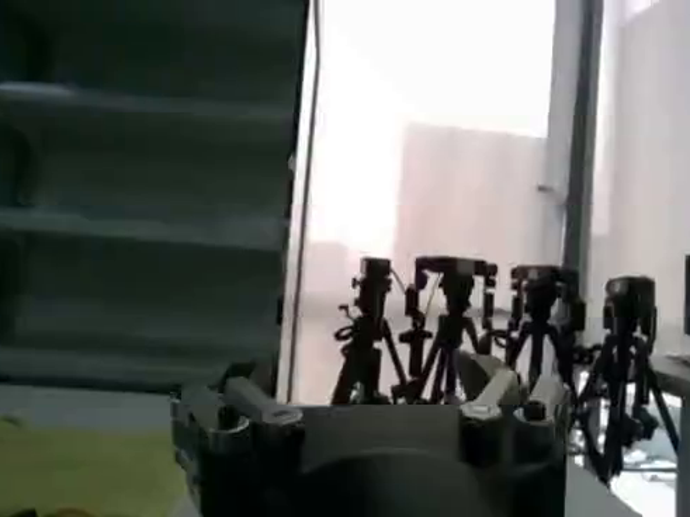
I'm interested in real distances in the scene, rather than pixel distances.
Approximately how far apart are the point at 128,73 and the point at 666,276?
219.3 cm

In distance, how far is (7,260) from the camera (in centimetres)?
149.2

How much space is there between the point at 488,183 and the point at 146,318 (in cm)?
133.9

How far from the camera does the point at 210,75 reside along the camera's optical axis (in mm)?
1621

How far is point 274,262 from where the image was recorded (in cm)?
155.6

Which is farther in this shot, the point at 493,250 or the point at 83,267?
the point at 493,250

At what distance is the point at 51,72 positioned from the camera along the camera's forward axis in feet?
5.227

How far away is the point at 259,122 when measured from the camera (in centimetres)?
124.8

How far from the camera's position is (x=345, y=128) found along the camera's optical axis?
1.754 meters

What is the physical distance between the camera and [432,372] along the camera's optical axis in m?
1.357

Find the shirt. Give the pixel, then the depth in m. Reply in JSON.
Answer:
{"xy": [28, 465], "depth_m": 0.480}

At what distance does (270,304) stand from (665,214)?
1635 mm

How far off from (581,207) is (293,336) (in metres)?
1.225

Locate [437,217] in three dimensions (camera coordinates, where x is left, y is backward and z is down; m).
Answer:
(-0.358, -1.793, -0.158)

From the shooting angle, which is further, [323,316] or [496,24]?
[496,24]

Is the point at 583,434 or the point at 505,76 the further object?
the point at 505,76

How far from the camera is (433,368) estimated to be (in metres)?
1.361

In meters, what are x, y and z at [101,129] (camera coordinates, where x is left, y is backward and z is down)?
(0.744, -1.440, -0.392)
